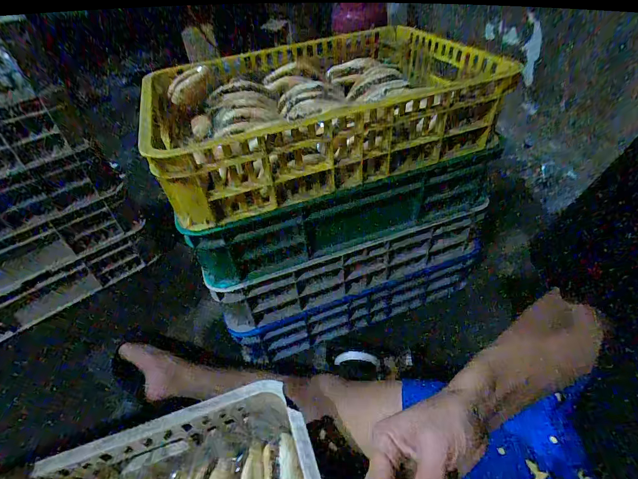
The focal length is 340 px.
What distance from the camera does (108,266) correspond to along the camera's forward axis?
107.1cm

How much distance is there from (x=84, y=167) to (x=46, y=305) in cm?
45.0

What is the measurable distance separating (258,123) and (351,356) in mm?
486

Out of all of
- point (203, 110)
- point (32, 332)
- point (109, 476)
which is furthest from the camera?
point (32, 332)

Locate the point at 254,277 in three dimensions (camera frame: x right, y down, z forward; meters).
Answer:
(-0.118, 0.069, 0.624)

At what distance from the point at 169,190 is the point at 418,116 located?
39.9 cm

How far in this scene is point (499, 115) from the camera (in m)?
0.596

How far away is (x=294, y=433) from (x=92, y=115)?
847 millimetres

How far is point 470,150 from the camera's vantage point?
2.051 feet

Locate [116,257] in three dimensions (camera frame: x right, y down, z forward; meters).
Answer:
(-0.635, 0.056, 1.070)

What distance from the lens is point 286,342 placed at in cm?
77.8

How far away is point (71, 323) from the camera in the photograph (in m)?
1.078

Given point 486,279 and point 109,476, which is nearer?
point 109,476

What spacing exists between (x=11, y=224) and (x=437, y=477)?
3.590ft

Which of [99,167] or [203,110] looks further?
[99,167]

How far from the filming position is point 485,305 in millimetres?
894

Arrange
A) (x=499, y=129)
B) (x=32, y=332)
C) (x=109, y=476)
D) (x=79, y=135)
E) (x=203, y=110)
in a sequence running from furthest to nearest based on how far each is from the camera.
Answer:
(x=32, y=332) > (x=79, y=135) > (x=203, y=110) > (x=499, y=129) > (x=109, y=476)

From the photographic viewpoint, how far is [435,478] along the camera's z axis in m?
0.211

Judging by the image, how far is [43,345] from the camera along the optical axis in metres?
1.031

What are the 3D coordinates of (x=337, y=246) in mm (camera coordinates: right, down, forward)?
(36, 13, 655)

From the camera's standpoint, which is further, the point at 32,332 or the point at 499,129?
the point at 32,332

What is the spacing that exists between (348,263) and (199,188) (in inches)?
12.86

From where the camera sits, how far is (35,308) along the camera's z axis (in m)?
0.997
